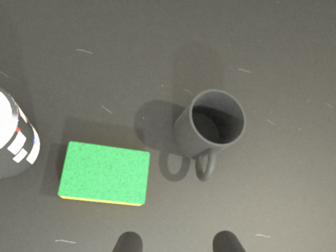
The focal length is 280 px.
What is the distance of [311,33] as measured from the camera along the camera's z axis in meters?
0.526

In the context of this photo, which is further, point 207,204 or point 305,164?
point 305,164

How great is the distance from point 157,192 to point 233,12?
0.347 m

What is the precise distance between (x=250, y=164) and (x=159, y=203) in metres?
0.149

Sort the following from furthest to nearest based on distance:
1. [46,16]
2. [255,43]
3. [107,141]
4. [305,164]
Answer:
[255,43], [305,164], [46,16], [107,141]

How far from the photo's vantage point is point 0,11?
0.390 metres

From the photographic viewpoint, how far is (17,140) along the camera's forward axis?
259 mm

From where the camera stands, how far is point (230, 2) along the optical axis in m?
0.502

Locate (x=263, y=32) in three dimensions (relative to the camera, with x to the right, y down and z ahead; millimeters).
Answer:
(173, -169, 498)

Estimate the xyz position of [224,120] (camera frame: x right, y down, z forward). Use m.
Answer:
(0.080, -0.007, 0.385)

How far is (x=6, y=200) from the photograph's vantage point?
0.320 metres

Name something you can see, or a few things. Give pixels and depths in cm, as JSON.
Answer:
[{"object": "mug", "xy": [212, 125], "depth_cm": 41.0}, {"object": "sponge", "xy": [104, 174], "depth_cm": 32.2}]

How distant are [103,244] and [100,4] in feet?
1.149

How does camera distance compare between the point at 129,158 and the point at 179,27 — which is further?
the point at 179,27

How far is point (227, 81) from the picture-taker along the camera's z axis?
1.462 ft

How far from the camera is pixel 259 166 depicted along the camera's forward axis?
0.412 meters

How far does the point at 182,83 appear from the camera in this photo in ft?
1.394

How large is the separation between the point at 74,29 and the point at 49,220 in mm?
268
